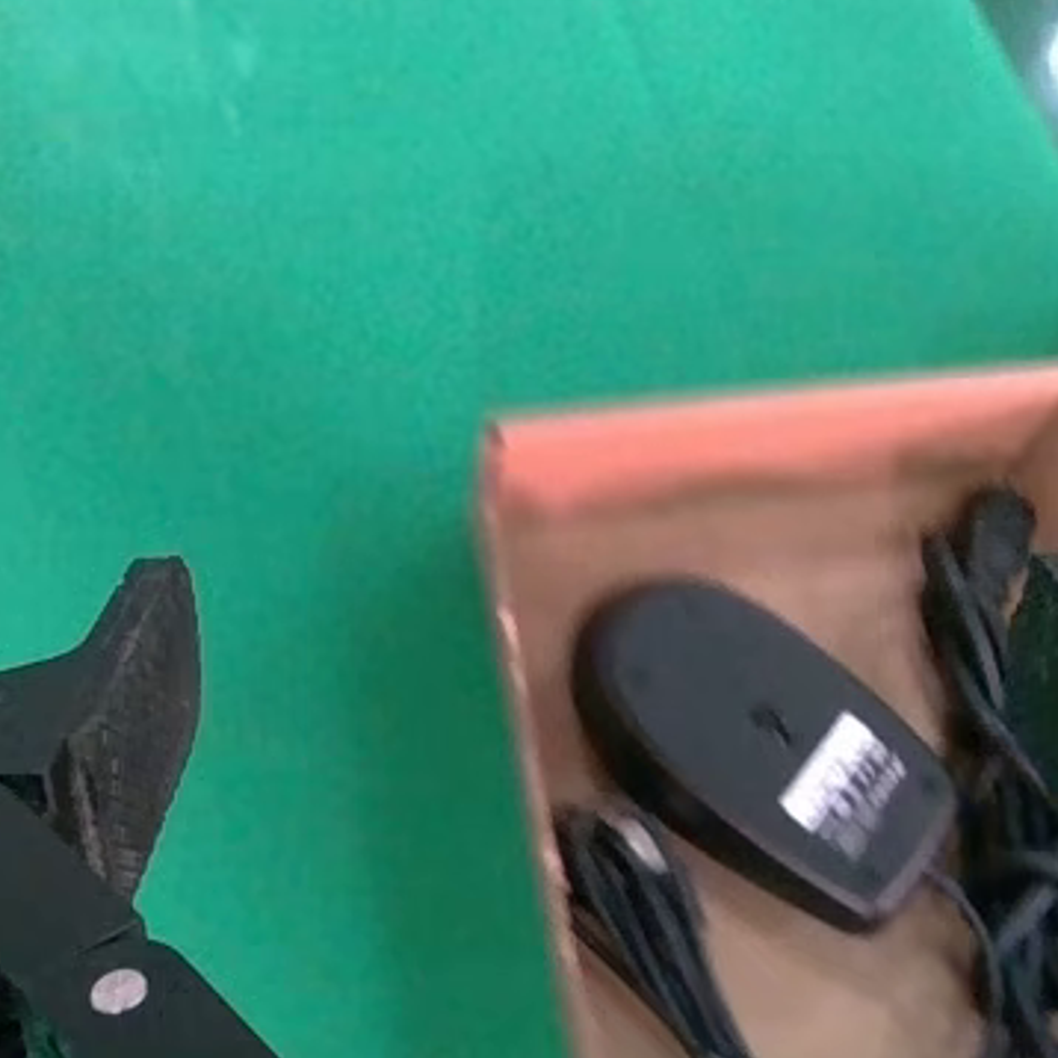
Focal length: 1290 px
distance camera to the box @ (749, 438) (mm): 364
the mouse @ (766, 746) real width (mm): 63
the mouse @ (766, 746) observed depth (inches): 13.3
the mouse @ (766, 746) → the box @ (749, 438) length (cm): 8.7
